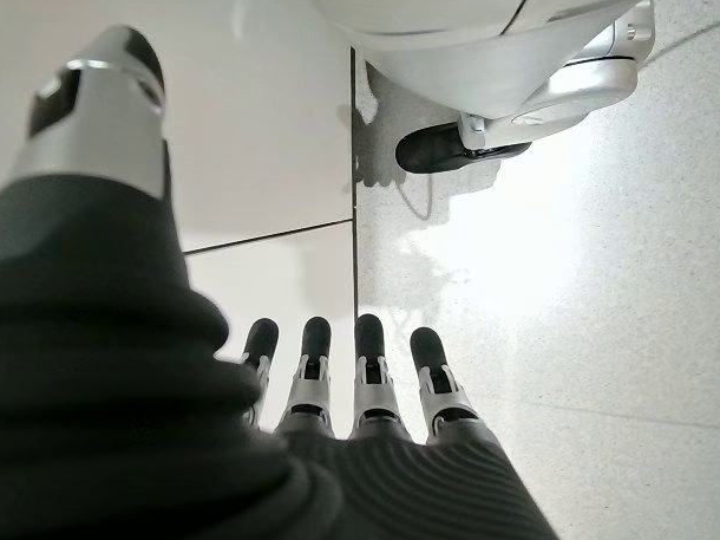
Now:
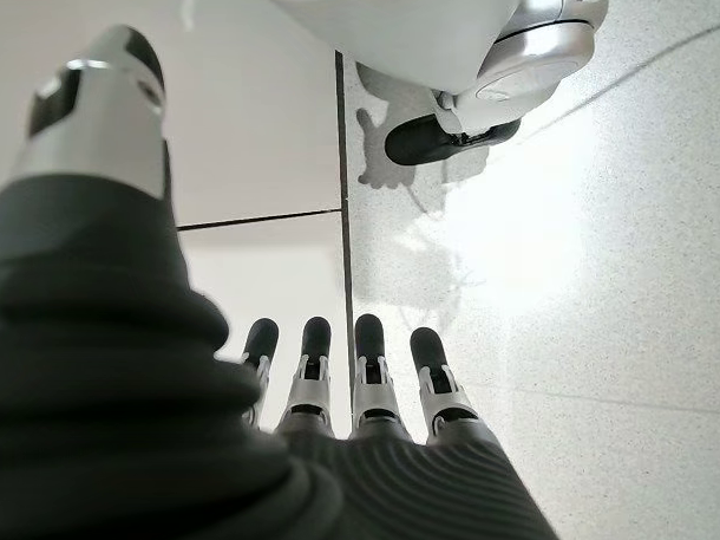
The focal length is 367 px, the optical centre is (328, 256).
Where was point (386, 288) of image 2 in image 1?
[393, 298]
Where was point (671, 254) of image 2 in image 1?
[678, 272]
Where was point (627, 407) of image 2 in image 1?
[630, 421]
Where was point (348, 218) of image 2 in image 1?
[357, 226]
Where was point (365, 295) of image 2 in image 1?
[371, 305]
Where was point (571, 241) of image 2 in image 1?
[580, 257]
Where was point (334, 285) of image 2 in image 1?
[344, 295]
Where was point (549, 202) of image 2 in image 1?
[559, 217]
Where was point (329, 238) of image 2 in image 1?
[336, 245]
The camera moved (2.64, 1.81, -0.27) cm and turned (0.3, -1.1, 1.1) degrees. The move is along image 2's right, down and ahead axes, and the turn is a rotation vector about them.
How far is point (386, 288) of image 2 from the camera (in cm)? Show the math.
In image 1: (393, 298)
Lens distortion: small
Without the rotation = (393, 298) rotated by (-0.3, 1.1, -1.1) degrees = (401, 299)
Shift in x = 401 - 386 = 15 px
Pixels from centre = 401 - 328 = 73 px
Depth = (focal length * move right - pixels from centre * move ahead) / shift = (367 * 2.64 - 73 * (-0.27)) / 15 = (968.88 - (-19.71)) / 15 = 988.59 / 15 = 65.9 cm
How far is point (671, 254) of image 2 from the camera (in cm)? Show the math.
In image 1: (678, 272)
Lens distortion: too large to triangulate
Depth by eye ≈ 52.0 cm
